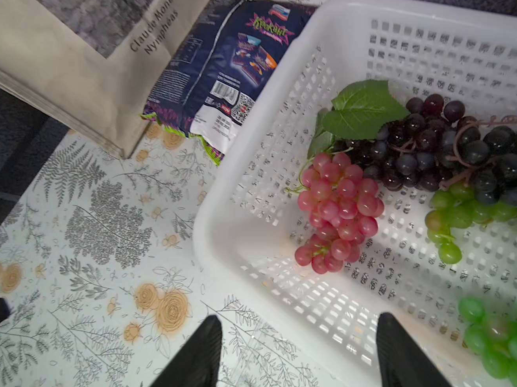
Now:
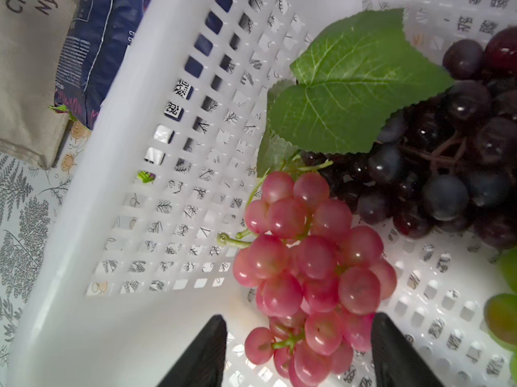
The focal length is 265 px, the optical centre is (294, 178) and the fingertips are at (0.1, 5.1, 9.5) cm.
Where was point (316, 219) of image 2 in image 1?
[345, 173]
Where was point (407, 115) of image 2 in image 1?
[389, 128]
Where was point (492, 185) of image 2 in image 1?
[426, 158]
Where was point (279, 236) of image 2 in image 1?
[327, 180]
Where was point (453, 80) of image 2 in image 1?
[409, 112]
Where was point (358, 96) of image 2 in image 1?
[367, 116]
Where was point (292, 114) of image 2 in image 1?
[334, 123]
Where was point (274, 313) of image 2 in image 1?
[326, 216]
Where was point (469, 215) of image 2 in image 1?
[417, 175]
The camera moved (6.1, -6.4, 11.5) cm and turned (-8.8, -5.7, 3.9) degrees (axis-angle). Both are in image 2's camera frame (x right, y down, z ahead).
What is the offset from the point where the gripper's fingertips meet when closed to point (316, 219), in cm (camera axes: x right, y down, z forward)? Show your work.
In image 1: (345, 173)
Lens distortion: small
With the camera's turn undone = (345, 173) rotated by (8.8, 5.7, -3.9) degrees = (372, 127)
Shift in y = 127 - 219 = -92 px
Pixels from centre = 127 - 178 = -51 px
Depth = (focal length * move down - pixels from centre * move ahead) / shift = (265 * (-6.4) - (-51) * 11.5) / (-92) = (-1696 - (-586.5)) / (-92) = -1109.5 / (-92) = 12.1 cm
Right of the camera = (x - centre x) * depth / focal length = (316 - 294) * 12.1 / 265 = 1.0 cm
Down from the camera = (y - centre y) * depth / focal length = (219 - 178) * 12.1 / 265 = 1.9 cm
Offset = (right, down, depth) - fingertips = (1.0, 1.9, 12.1) - (0.1, 5.1, 9.5) = (0.9, -3.2, 2.6) cm
Between the fingers? no
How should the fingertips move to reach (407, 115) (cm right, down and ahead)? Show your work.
In image 1: (389, 128)
Lens distortion: small
With the camera's turn undone = (389, 128) rotated by (8.8, 5.7, -3.9) degrees = (420, 73)
Shift in y = 73 - 115 = -42 px
Pixels from centre = 73 - 178 = -105 px
Depth = (focal length * move down - pixels from centre * move ahead) / shift = (265 * (-6.4) - (-105) * 11.5) / (-42) = (-1696 - (-1207.5)) / (-42) = -488.5 / (-42) = 11.6 cm
Right of the camera: about 5.0 cm
Down from the camera: about -2.6 cm
Offset = (right, down, depth) - fingertips = (5.0, -2.6, 11.6) - (0.1, 5.1, 9.5) = (4.9, -7.7, 2.1) cm
Between the fingers? no
